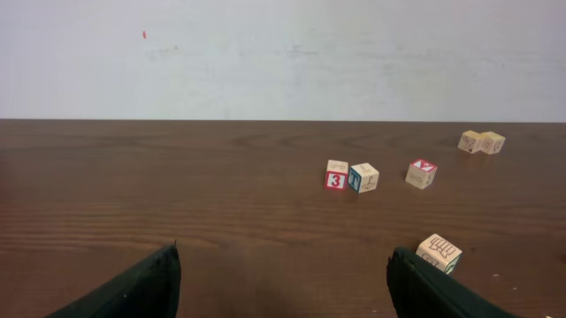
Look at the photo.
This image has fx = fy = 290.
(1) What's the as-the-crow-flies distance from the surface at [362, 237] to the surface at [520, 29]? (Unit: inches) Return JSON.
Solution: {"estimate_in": 21.4}
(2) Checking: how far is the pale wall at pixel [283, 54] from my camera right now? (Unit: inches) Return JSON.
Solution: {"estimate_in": 21.0}
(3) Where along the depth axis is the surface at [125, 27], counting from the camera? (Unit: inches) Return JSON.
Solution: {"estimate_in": 19.6}
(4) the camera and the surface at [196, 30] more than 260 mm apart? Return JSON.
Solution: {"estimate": true}
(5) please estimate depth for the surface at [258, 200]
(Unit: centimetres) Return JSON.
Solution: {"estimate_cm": 38.6}
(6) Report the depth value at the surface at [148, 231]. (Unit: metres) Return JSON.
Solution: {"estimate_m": 0.330}
